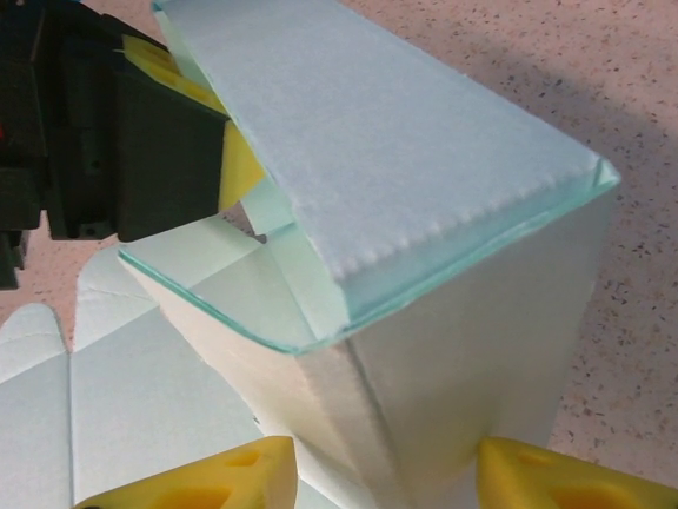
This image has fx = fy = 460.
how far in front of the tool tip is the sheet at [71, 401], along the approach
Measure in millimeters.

roughly 83 mm

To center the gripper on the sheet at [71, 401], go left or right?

left

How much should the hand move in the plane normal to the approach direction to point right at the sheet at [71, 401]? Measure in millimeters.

132 mm left, 56 mm down

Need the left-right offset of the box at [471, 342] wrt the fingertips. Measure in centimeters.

1.2 cm right

